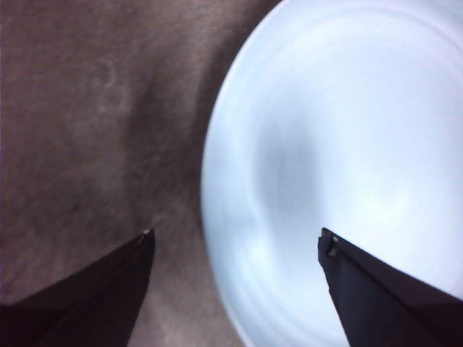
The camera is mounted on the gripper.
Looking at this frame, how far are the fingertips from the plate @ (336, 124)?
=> ~8.1 centimetres
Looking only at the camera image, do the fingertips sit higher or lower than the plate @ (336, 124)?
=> lower
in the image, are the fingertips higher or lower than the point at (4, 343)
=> higher
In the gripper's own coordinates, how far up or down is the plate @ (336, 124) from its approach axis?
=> up by 3.7 centimetres
